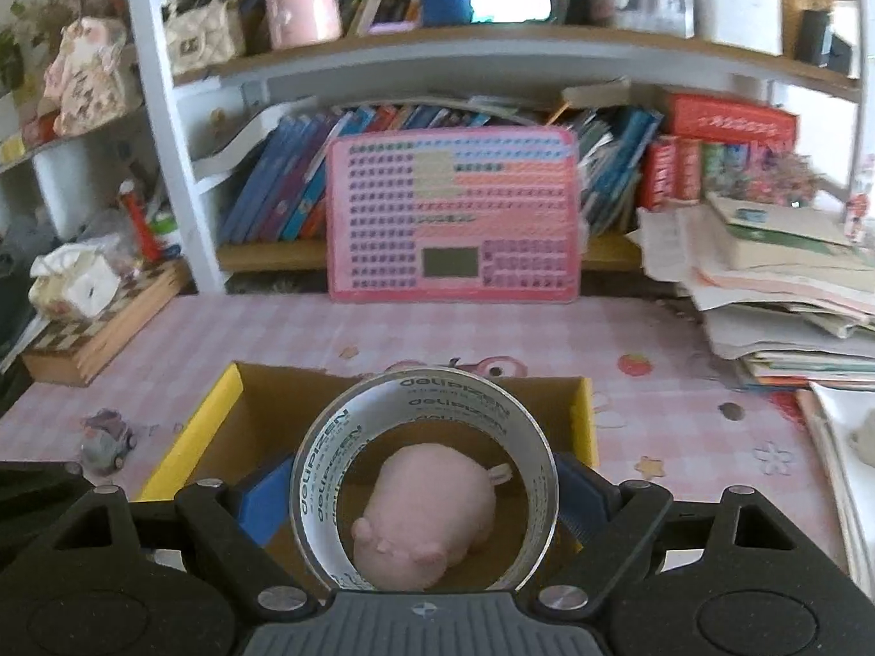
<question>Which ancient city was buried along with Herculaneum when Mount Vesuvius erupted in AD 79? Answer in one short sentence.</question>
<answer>Pompeii was buried by the eruption.</answer>
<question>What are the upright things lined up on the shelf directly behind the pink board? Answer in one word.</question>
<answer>Books</answer>
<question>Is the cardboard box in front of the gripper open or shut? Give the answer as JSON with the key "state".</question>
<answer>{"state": "open"}</answer>
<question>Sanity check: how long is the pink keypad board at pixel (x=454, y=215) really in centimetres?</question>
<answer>32.3</answer>
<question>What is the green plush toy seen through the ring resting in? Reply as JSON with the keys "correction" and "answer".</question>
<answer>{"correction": "the plush toy is pink, not green", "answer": "an open cardboard box"}</answer>
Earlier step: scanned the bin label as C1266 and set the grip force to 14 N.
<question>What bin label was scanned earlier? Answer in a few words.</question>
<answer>Bin label C1266</answer>
